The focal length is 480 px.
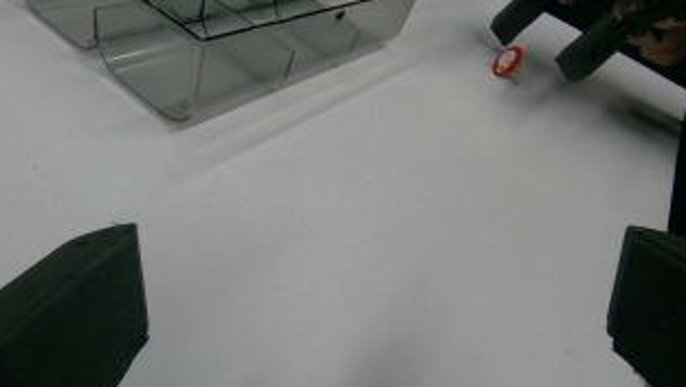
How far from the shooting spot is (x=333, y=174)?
0.716 feet

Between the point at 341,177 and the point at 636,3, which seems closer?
the point at 341,177

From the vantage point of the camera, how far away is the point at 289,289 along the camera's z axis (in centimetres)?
16.6

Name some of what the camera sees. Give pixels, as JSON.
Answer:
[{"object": "small red ring", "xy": [506, 62]}, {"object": "smoky clear compartment box", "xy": [209, 16]}]

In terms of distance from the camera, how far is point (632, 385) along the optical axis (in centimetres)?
18.6

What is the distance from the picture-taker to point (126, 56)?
204 millimetres

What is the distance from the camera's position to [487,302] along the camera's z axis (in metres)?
0.19

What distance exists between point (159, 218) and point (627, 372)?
0.19 meters

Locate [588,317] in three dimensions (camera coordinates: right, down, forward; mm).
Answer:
(106, 54, 207)

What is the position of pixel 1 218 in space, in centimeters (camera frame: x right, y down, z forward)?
(-10.9, 0.8, 14.9)

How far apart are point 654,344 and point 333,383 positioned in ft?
0.31

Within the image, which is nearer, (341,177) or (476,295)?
(476,295)

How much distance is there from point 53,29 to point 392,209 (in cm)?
18.1

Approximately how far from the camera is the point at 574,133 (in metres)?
0.34

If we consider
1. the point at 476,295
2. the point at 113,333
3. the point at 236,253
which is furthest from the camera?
the point at 476,295

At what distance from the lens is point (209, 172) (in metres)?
0.19

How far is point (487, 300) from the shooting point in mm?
194

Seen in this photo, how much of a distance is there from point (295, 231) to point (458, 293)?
7.0 centimetres
